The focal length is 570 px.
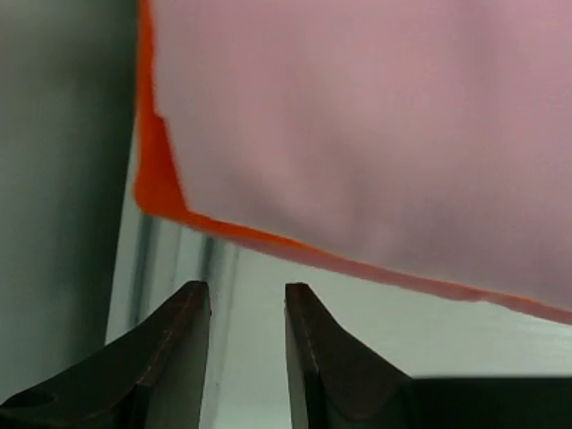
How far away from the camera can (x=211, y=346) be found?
21.2 centimetres

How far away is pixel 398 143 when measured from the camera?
0.373 feet

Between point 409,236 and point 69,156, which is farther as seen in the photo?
point 69,156

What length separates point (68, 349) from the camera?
270 millimetres

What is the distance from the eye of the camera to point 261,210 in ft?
0.425

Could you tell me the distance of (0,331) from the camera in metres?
0.224

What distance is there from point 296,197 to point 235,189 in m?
0.015

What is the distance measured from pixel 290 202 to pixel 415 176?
0.028 metres

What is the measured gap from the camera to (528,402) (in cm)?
3.3

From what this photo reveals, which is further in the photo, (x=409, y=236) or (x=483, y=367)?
(x=483, y=367)

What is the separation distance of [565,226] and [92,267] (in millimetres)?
227

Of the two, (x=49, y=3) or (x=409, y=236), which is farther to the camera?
(x=49, y=3)

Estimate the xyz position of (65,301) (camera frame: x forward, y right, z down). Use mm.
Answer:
(261, -105, 41)

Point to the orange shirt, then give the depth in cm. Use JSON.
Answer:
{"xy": [157, 186], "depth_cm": 15.7}

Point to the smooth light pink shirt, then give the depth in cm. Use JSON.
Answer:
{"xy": [451, 68], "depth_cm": 10.9}

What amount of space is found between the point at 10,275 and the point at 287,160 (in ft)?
0.515

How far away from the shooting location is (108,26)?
25.8 centimetres

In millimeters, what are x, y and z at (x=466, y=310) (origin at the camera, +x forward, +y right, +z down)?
(191, 61, 33)

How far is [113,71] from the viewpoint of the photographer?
266mm
